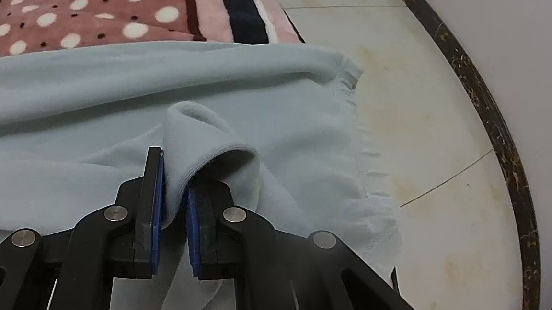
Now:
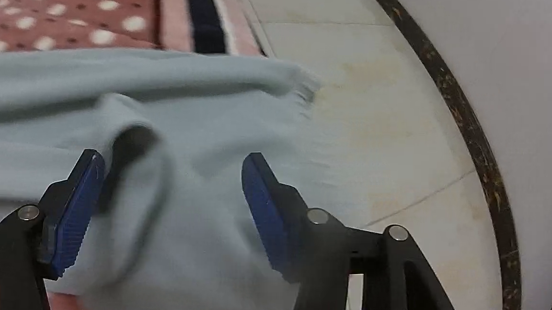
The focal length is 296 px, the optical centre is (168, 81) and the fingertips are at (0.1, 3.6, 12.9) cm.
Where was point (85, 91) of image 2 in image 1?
[127, 90]
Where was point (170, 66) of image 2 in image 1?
[217, 59]
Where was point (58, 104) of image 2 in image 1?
[95, 107]
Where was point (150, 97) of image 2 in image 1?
[199, 93]
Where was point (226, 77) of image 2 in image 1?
[275, 67]
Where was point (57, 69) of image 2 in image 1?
[89, 68]
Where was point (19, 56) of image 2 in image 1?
[43, 56]
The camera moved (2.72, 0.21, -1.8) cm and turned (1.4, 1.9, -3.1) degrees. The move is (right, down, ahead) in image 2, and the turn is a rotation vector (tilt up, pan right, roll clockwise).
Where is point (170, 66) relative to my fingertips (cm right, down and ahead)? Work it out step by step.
In image 1: (217, 59)
Lens distortion: small
Corrected for the turn = (217, 59) rotated by (-1.4, -1.9, 3.1) degrees = (208, 69)
Parallax in x = 208 - 170 = 38 px
Pixels from centre = 208 - 168 = 40 px
Depth = (focal length × move right - pixels from centre × move ahead) / parallax = (296 × 2.72 - 40 × (-1.8)) / 38 = (805.12 - (-72)) / 38 = 877.12 / 38 = 23.1 cm
Right of the camera = (x - centre x) × depth / focal length = (170 - 168) × 23.1 / 296 = 0.2 cm
Down from the camera = (y - centre y) × depth / focal length = (66 - 81) × 23.1 / 296 = -1.2 cm
From the fingertips = (right, down, depth) - fingertips = (0.2, -1.2, 23.1) - (0.1, 3.6, 12.9) = (0.1, -4.8, 10.2) cm
Between the fingers? no
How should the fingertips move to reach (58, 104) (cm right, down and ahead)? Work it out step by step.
In image 1: (95, 107)
Lens distortion: too large to triangulate
Depth ≈ 21.6 cm
Right of the camera ≈ -8.5 cm
Down from the camera ≈ 1.7 cm
From the fingertips = (right, down, depth) - fingertips = (-8.5, 1.7, 21.6) - (0.1, 3.6, 12.9) = (-8.6, -1.9, 8.7) cm
Between the fingers? no
